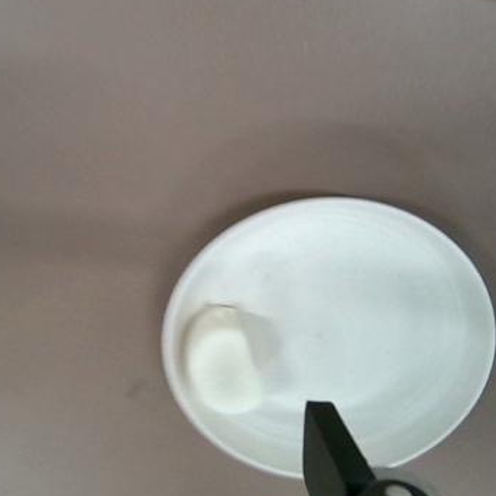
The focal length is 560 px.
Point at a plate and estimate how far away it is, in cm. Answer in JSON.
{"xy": [366, 313], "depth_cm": 35.5}
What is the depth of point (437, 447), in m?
0.386
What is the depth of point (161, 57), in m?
0.317
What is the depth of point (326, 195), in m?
0.334
